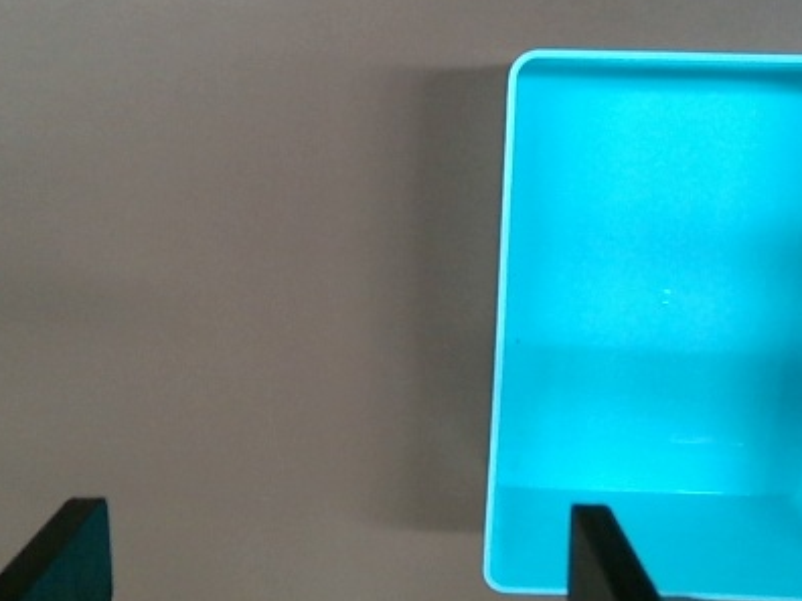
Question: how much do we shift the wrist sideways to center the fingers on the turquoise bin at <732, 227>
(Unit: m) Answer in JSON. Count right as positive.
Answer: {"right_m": 0.231}

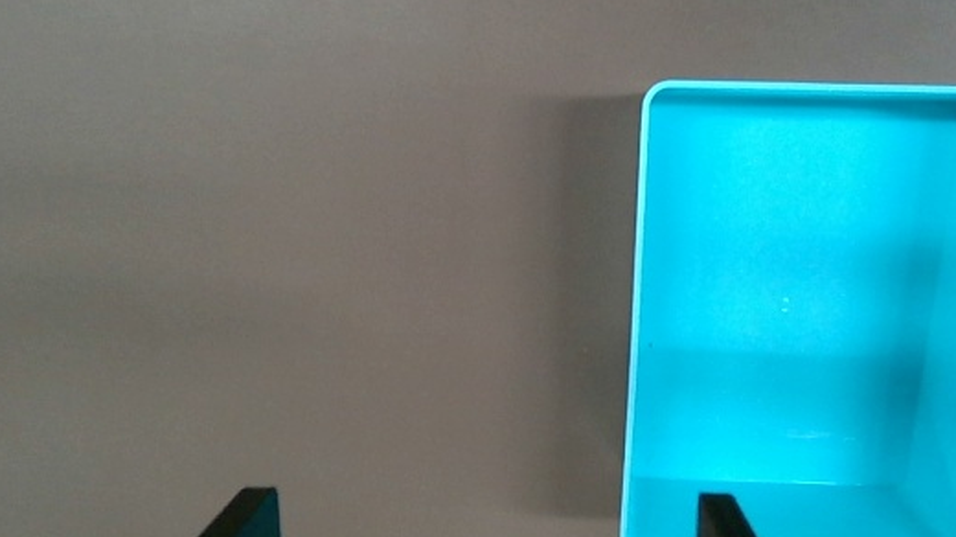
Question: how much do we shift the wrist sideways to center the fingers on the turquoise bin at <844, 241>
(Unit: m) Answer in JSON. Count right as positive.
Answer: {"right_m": 0.231}

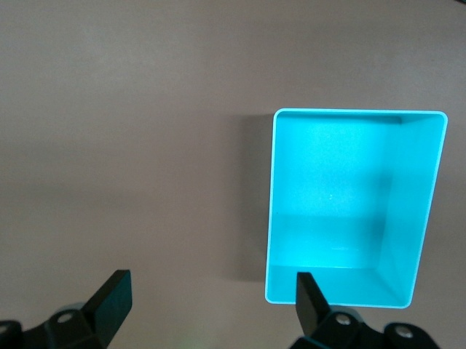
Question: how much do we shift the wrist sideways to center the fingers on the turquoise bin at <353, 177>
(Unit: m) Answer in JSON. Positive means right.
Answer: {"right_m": 0.229}

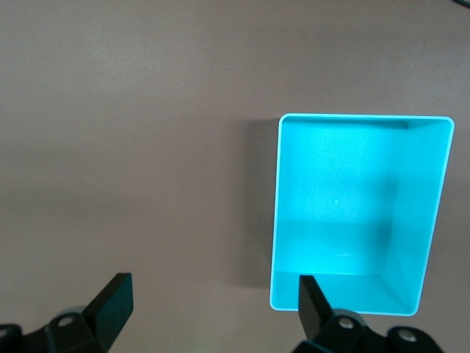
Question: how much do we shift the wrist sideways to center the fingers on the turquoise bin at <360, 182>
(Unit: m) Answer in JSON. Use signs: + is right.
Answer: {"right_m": 0.236}

